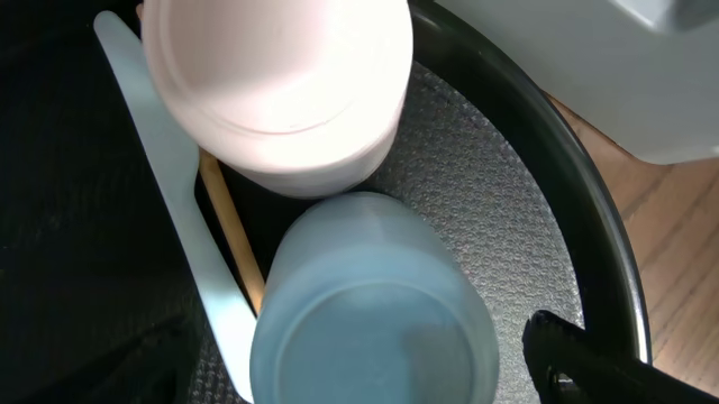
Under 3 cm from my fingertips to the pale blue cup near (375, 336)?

yes

